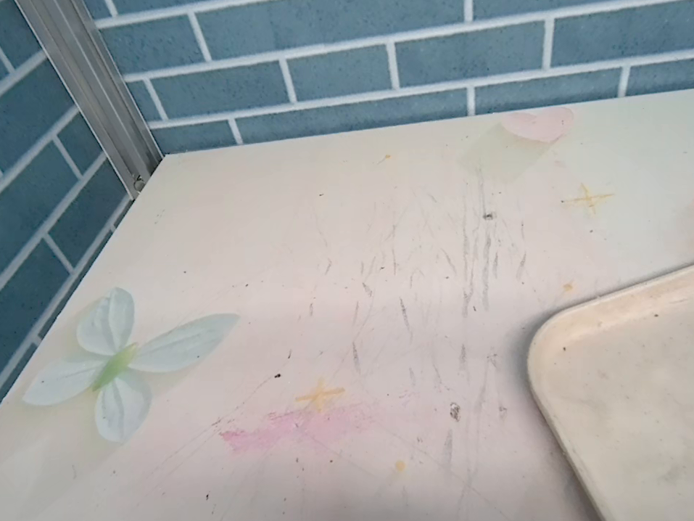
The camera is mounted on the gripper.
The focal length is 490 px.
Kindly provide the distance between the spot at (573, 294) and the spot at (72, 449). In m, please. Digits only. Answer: 0.263
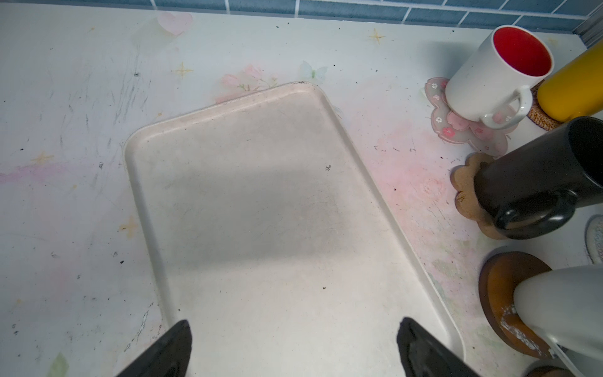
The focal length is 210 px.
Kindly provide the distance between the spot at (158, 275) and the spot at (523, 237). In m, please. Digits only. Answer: 0.390
